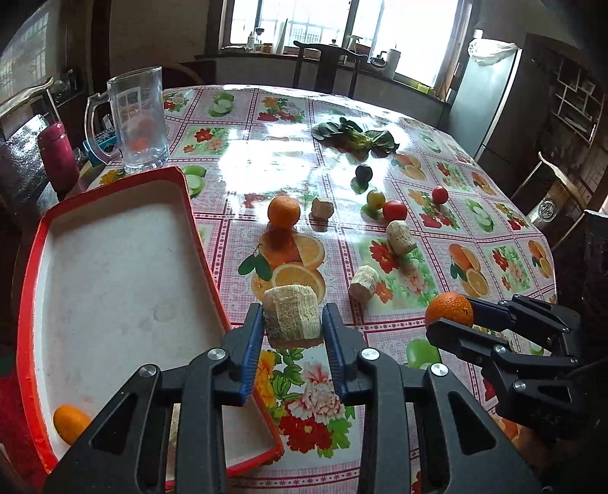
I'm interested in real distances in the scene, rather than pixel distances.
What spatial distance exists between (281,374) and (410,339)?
4.73 inches

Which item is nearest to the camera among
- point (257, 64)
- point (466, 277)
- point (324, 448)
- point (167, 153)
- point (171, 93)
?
point (324, 448)

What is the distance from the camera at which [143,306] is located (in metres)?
0.165

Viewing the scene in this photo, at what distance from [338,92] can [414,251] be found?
1.454 m

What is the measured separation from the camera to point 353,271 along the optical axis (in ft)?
0.735

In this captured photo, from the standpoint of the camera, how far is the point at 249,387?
0.073 m

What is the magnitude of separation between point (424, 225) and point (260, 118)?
0.349 meters

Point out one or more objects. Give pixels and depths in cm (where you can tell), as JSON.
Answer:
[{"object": "green fruit", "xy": [375, 198], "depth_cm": 28.1}, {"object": "red flask", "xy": [57, 152]}, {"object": "glass mug", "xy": [138, 122]}, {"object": "flowered tablecloth", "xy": [266, 125], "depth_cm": 39.2}, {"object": "red tray", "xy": [34, 274]}, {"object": "pale ribbed fruit chunk", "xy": [291, 316], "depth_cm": 10.7}]

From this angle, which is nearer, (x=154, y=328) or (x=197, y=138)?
(x=154, y=328)

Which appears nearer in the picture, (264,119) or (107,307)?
(107,307)

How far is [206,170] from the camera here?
0.982 feet

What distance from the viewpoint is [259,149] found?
1.144 feet

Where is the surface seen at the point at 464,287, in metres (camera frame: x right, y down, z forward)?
(0.215, 0.047, 0.232)

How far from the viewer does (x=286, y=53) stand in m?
1.183

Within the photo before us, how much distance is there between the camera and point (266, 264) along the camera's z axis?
21.5cm

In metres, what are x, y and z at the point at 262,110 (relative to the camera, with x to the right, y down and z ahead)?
(-0.061, -0.280, 0.411)

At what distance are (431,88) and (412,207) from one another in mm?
1776

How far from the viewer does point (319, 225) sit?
0.258m
